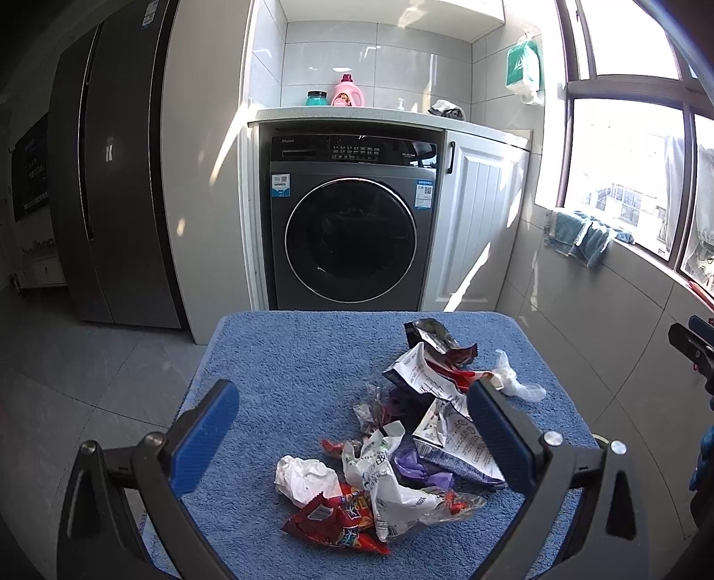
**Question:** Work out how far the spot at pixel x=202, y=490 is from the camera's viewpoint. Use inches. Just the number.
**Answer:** 8.2

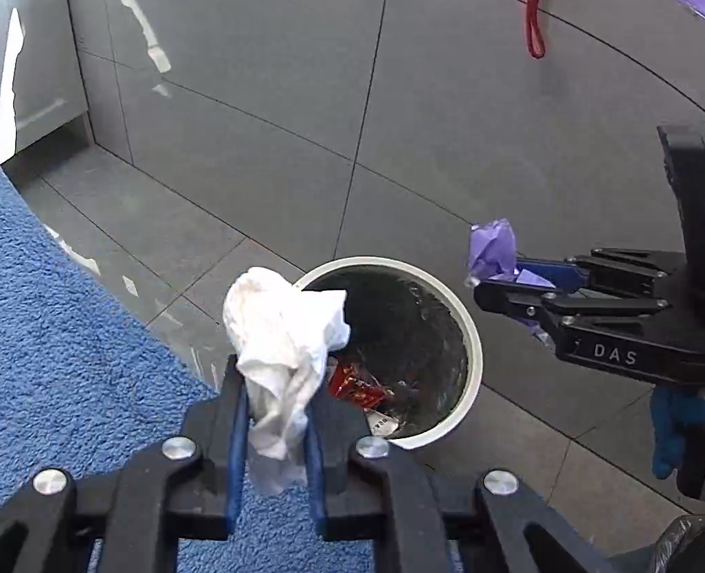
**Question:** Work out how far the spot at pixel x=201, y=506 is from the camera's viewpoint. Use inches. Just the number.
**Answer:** 2.6

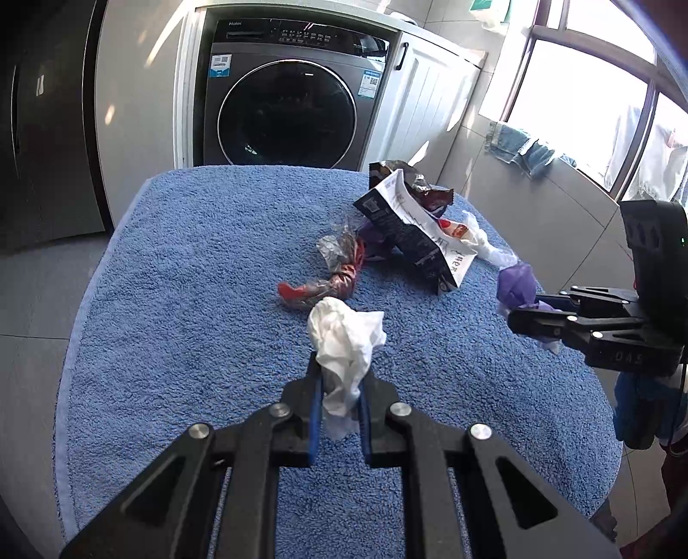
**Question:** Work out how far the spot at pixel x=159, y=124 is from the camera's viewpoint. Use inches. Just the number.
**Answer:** 22.2

